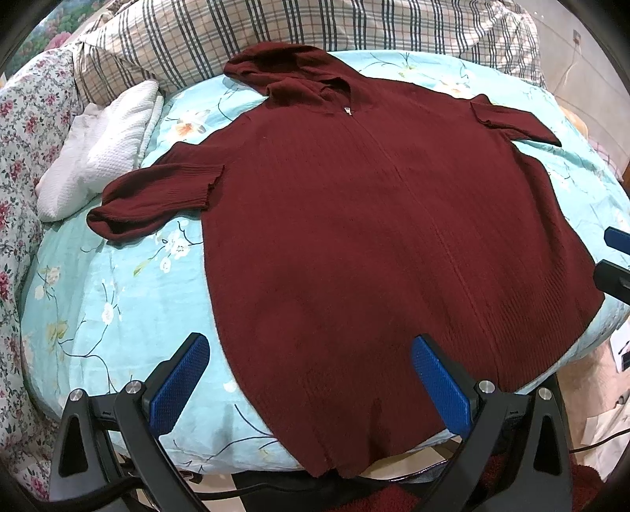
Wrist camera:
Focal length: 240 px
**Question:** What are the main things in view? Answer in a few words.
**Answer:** Dark red zip-up garment, light blue floral sheet, plaid fabric, white folded cloth, floral fabric, gripper jaws

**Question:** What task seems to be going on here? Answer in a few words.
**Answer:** Folding a garment

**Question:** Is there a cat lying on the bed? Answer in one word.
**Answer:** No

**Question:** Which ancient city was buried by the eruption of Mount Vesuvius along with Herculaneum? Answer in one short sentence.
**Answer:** Pompeii was buried by the eruption in 79 AD.

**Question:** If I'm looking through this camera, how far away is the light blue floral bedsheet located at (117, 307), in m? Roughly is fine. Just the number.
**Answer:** 0.21

